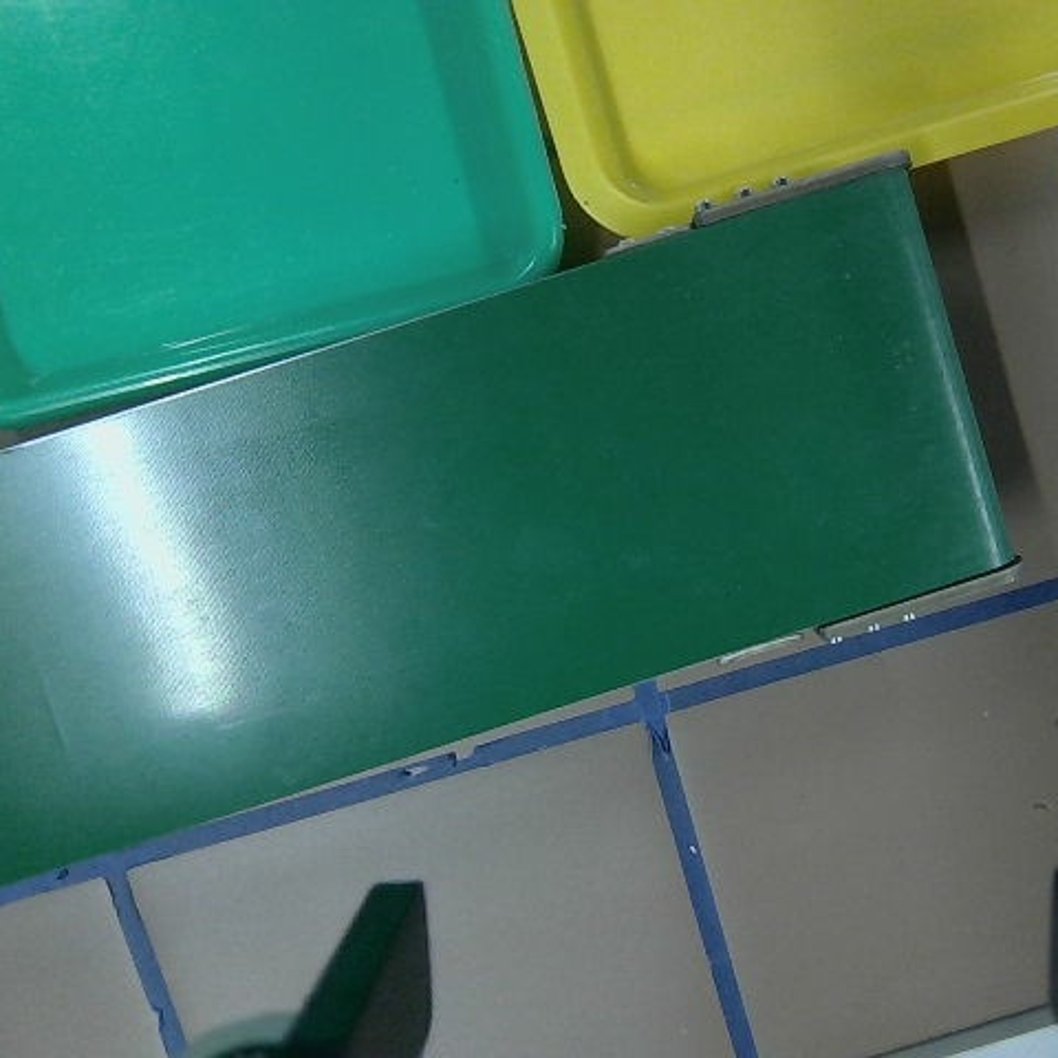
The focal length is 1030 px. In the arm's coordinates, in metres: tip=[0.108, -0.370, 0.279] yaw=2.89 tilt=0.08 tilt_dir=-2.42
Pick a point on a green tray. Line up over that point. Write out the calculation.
Green tray: pixel (232, 197)
Spot straight below the gripper: (667, 660)
Error right in the picture ≈ -0.170 m
Error up in the picture ≈ 0.184 m
Picture right, in the arm's axes = (cos(yaw), sin(yaw)) = (cos(2.89), sin(2.89)) = (-0.969, 0.249)
Picture up, in the arm's axes = (-sin(yaw), cos(yaw)) = (-0.249, -0.969)
Move = error right × picture right + error up × picture up = -0.170 × (-0.969, 0.249) + 0.184 × (-0.249, -0.969) = (0.119, -0.221) m
Target = tip + move = (0.108, -0.370) + (0.119, -0.221) = (0.227, -0.591) m
Length of the move = √(0.119² + (-0.221)²) = 0.251 m
Already lined up (within 0.02 m)? 0.251 ≥ 0.02, so no
